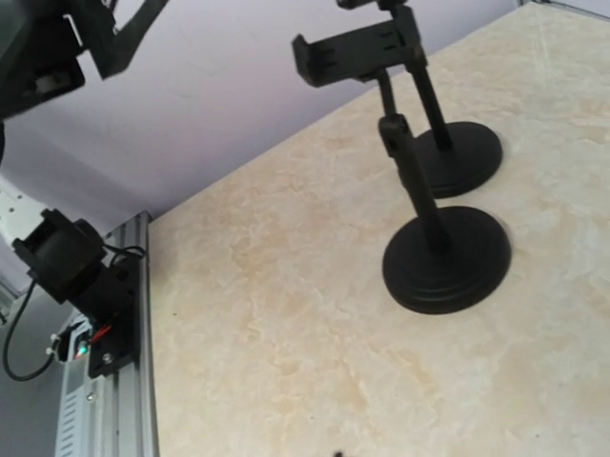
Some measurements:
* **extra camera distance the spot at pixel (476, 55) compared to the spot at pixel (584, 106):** 0.18 m.
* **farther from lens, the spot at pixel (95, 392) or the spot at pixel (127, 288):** The spot at pixel (127, 288).
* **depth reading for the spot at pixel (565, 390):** 0.29 m.
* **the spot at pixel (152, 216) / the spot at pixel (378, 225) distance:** 0.43 m.
